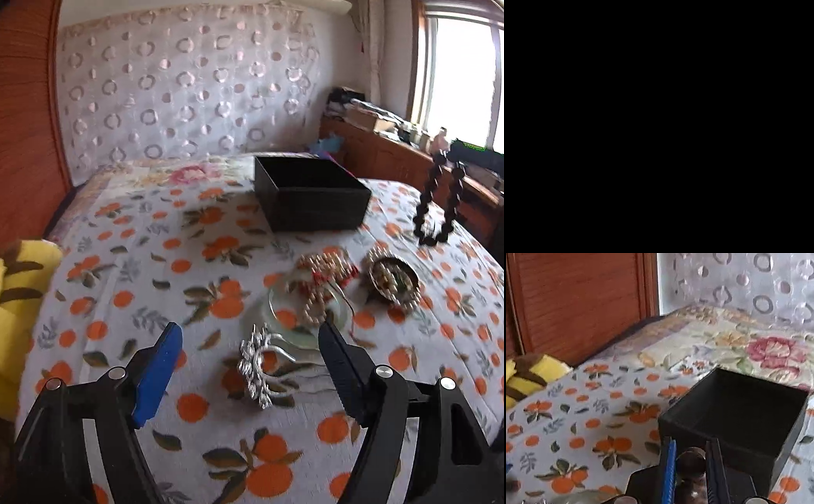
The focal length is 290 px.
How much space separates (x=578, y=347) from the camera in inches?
46.12

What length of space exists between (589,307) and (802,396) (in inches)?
40.39

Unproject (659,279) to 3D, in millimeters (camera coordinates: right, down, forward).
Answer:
(-19, -855, 2437)

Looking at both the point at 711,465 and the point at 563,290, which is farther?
the point at 563,290

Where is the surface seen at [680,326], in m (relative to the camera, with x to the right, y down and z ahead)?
(0.091, -0.242, 1.351)

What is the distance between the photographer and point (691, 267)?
7.344 ft

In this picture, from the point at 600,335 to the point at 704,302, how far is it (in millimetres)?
1286

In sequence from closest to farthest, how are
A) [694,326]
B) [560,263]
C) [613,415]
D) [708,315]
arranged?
1. [613,415]
2. [560,263]
3. [694,326]
4. [708,315]

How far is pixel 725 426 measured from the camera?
357mm

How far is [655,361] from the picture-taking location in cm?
105.7

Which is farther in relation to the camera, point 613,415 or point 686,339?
point 686,339

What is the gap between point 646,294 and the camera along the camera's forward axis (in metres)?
1.482

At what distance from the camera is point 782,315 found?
2015mm

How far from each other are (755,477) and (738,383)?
14.2 cm

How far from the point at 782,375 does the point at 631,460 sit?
813 millimetres

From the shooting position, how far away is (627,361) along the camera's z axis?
1003mm

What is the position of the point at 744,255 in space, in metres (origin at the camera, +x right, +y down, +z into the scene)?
(0.606, -0.908, 1.967)

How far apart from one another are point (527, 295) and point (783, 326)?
1.166 metres

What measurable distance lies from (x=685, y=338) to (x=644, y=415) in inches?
35.05

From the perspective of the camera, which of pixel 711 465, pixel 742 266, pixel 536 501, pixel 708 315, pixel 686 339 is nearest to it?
pixel 711 465

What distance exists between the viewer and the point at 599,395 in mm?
447

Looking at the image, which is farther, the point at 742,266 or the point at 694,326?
the point at 742,266

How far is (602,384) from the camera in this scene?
0.479 meters
